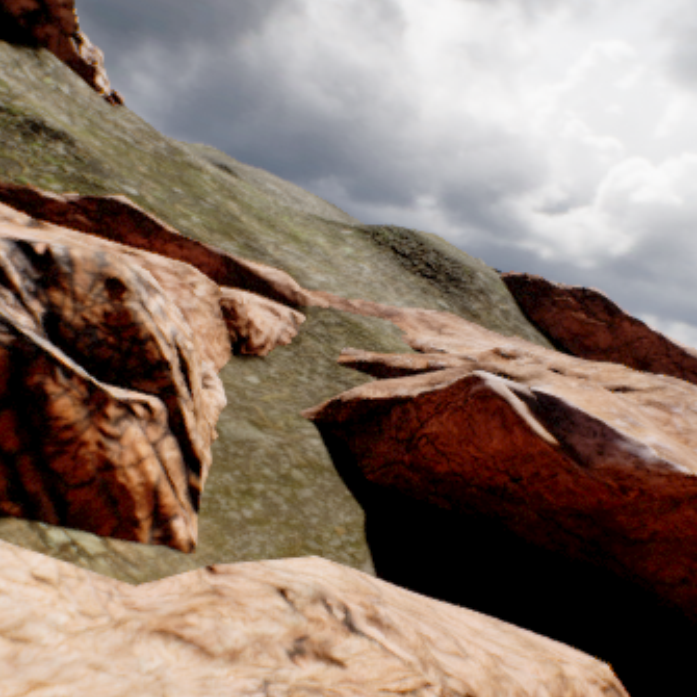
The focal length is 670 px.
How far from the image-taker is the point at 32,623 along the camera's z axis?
1122cm

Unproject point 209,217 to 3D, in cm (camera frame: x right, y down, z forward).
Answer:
(-1005, -950, 4911)

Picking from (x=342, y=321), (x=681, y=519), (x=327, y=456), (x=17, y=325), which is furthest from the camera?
(x=342, y=321)

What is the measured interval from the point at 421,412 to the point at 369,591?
33.0 feet

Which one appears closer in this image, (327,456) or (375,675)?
(375,675)

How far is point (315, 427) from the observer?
90.1ft

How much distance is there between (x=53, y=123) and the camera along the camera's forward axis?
4865 centimetres

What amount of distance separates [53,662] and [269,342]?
22.9m

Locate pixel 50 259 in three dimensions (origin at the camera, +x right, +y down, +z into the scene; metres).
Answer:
(-7.80, -2.34, 17.98)

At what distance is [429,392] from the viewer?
24841mm

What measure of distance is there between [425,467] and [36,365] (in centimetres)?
1425

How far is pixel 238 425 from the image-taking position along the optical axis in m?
25.3

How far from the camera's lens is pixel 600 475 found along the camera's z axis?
22.3 m

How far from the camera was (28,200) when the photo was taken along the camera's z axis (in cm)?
3519

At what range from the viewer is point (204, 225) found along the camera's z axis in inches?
1844

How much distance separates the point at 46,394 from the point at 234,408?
11493 millimetres

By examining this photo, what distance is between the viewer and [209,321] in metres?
29.8

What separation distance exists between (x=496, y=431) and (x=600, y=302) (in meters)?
49.6

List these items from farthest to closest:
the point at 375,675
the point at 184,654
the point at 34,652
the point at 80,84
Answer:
the point at 80,84 > the point at 375,675 > the point at 184,654 > the point at 34,652

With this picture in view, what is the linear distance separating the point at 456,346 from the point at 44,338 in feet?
95.1

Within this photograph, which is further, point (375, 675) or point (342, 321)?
point (342, 321)

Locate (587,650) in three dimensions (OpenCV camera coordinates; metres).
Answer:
(7.55, 9.51, 20.48)

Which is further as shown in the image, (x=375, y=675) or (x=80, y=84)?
(x=80, y=84)
